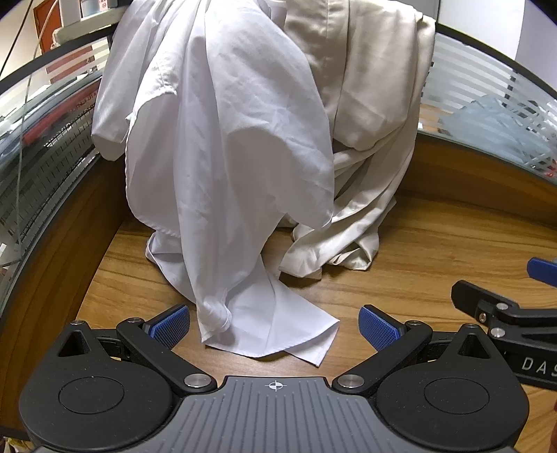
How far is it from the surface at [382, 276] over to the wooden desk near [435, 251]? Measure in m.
approximately 0.114 m
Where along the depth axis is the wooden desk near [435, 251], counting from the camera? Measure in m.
approximately 0.351 m
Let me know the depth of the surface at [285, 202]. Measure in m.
approximately 0.237 m
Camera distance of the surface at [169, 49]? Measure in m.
approximately 0.174 m
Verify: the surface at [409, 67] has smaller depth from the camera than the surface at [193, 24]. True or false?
false
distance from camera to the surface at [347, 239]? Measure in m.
approximately 0.334 m
